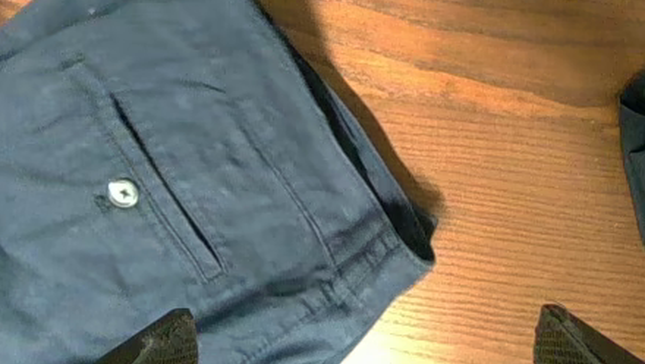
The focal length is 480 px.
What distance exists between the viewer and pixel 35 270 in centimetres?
30.3

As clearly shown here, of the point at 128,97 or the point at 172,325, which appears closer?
the point at 172,325

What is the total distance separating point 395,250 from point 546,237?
9.9cm

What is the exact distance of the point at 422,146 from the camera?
0.29m

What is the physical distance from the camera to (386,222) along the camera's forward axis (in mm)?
280

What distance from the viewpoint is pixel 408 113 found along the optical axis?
29.1 cm

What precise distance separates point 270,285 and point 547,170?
7.27 inches

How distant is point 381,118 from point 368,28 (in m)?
0.06

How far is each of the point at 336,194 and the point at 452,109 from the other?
0.292 ft

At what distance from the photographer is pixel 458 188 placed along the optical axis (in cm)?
29.2

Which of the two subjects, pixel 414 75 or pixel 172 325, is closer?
pixel 172 325

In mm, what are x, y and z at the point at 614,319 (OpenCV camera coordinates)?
(188, 88, 291)

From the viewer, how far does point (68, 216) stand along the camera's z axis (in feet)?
0.98

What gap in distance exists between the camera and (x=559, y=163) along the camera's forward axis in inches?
11.29

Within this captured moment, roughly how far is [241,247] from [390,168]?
10.2cm

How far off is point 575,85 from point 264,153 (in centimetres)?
19.7

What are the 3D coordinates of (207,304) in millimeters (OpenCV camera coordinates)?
(-68, 73, 293)

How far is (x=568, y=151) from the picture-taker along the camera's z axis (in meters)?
0.29

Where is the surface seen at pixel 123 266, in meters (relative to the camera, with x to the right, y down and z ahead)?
(-0.119, 0.051, 0.298)

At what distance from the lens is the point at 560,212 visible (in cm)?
28.9
